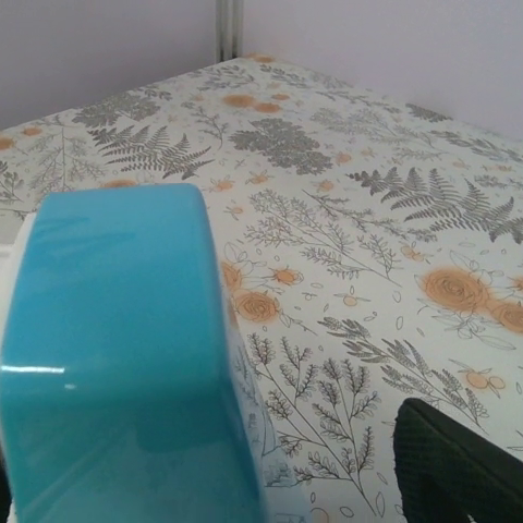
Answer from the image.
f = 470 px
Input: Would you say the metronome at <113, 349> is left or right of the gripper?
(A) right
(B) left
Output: B
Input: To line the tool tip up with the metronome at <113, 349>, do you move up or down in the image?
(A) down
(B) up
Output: B
